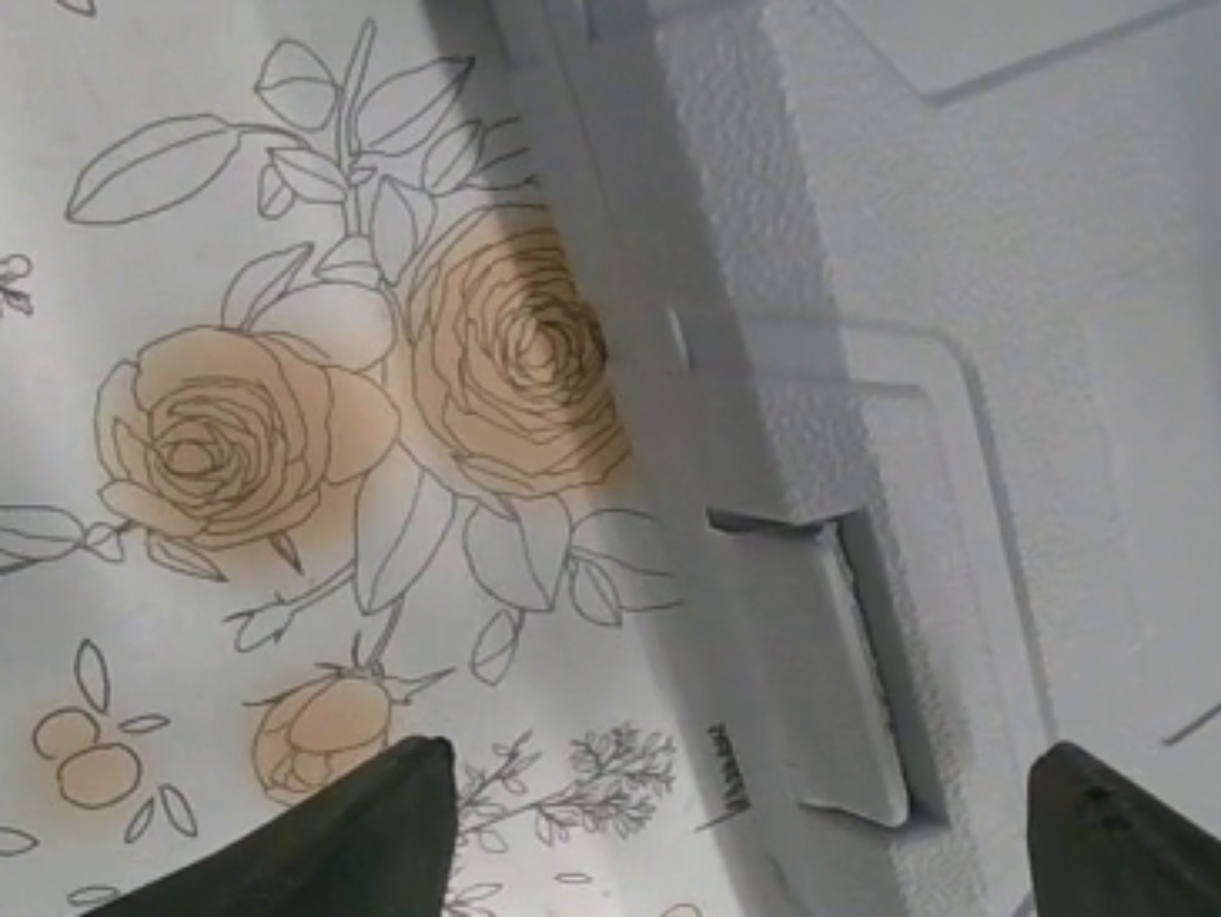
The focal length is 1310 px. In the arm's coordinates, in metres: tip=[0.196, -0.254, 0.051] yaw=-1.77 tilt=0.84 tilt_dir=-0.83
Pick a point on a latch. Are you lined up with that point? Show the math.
Latch: at (811, 681)
Where the gripper would land if it went straight down: (572, 678)
Gap right in the image: about 0.014 m
Gap up in the image: about 0.007 m
Image right, in the arm's axes = (cos(yaw), sin(yaw)) = (cos(-1.77), sin(-1.77)) = (-0.198, -0.980)
Image up, in the arm's axes = (-sin(yaw), cos(yaw)) = (0.980, -0.198)
Move = gap right * image right + gap up * image up = 0.014 * (-0.198, -0.980) + 0.007 * (0.980, -0.198) = (0.004, -0.015) m
New position = tip + move = (0.196, -0.254) + (0.004, -0.015) = (0.200, -0.269) m
Length of the move = sqrt(0.004^2 + (-0.015)^2) = 0.016 m
Lined up (within 0.02 m)? 0.016 < 0.02, so yes
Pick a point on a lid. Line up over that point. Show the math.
Lid: at (1028, 353)
Where the gripper would land if it went straight down: (572, 678)
Gap right in the image: about 0.035 m
Gap up in the image: about 0.047 m
Image right, in the arm's axes = (cos(yaw), sin(yaw)) = (cos(-1.77), sin(-1.77)) = (-0.198, -0.980)
Image up, in the arm's axes = (-sin(yaw), cos(yaw)) = (0.980, -0.198)
Move = gap right * image right + gap up * image up = 0.035 * (-0.198, -0.980) + 0.047 * (0.980, -0.198) = (0.039, -0.044) m
New position = tip + move = (0.196, -0.254) + (0.039, -0.044) = (0.235, -0.298) m
Length of the move = sqrt(0.039^2 + (-0.044)^2) = 0.059 m
Lined up to begin with (within 0.02 m)? 0.059 >= 0.02, so no
